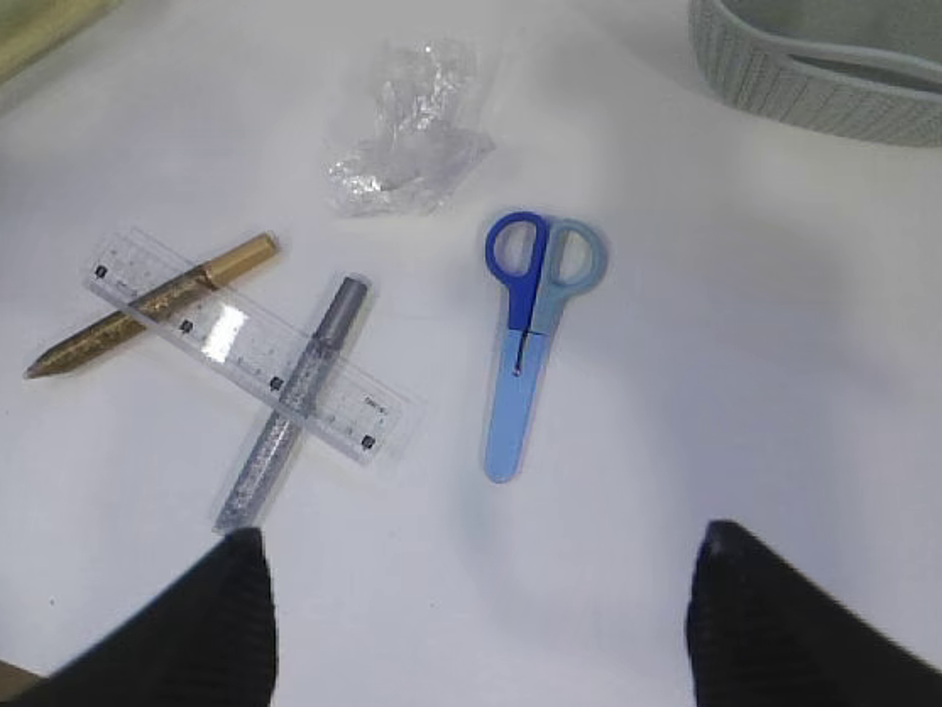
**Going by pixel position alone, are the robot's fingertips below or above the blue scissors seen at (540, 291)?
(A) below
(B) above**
A

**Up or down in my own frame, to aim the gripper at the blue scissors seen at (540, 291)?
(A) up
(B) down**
B

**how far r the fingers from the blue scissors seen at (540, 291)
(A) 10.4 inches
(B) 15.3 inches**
A

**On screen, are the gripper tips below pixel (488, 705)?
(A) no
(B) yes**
A

